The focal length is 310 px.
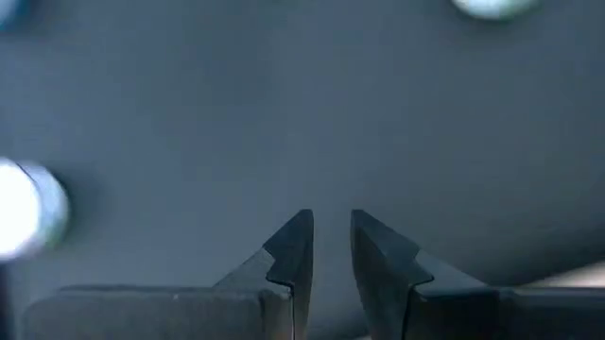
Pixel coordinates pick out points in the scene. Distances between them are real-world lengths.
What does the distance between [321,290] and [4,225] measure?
29.6 centimetres

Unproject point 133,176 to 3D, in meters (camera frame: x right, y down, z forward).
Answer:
(-0.168, 0.003, 0.298)

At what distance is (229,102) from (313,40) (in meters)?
0.10

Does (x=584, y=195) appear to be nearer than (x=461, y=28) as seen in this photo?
Yes

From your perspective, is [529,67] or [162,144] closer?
[529,67]

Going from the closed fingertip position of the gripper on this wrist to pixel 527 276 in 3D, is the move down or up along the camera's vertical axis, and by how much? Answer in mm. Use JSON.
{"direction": "down", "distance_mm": 57}

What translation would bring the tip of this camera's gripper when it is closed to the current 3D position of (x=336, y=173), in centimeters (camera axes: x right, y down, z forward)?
(1.6, -1.9, 15.0)

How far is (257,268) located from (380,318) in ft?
0.12

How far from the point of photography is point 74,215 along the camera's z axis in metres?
0.30

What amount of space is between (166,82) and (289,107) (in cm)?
13.1

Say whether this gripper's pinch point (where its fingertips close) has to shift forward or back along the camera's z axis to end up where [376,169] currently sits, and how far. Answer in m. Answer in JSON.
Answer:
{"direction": "forward", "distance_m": 0.144}

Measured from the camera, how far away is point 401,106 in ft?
0.84

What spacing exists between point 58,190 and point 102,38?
16.7 centimetres

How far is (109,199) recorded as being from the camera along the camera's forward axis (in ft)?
0.98

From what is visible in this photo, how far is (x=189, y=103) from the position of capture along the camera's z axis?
0.971 feet

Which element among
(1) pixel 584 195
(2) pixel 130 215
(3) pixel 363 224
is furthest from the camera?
(2) pixel 130 215

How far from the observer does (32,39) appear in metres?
0.34

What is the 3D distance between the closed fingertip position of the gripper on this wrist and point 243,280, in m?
0.05

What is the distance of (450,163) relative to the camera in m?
0.24

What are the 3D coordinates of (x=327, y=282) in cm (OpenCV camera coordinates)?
(1.8, 9.0, 24.9)

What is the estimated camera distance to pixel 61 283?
0.30m

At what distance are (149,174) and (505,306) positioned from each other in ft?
1.02

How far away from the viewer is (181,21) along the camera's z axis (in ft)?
1.02

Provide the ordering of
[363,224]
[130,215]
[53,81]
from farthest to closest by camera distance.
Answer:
[53,81]
[130,215]
[363,224]

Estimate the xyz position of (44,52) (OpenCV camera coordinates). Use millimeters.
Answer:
(-292, -136, 340)

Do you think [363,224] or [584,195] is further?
[584,195]

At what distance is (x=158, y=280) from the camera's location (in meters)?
0.28
